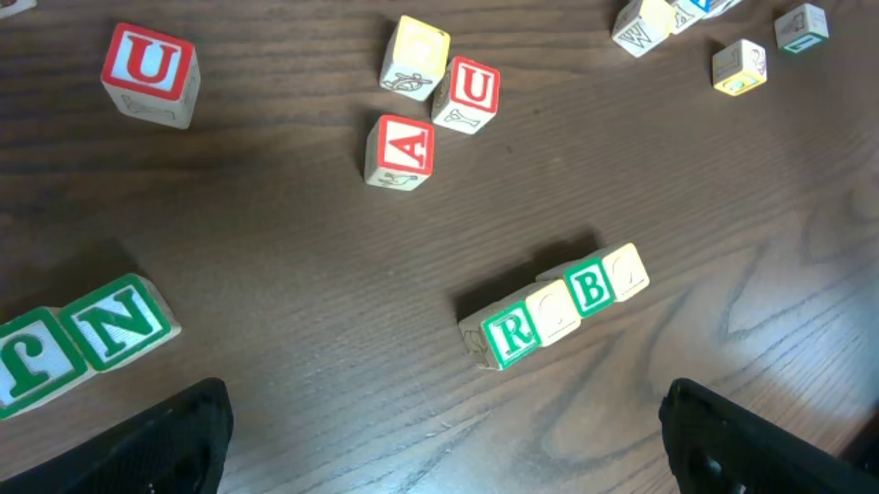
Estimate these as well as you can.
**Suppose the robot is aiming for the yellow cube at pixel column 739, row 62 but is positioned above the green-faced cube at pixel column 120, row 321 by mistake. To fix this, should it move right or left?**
right

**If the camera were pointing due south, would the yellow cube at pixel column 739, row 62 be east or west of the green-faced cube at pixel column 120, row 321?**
west

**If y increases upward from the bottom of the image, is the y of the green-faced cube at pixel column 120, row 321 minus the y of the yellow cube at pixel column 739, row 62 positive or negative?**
negative

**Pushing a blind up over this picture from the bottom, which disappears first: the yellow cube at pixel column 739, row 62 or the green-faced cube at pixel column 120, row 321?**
the green-faced cube

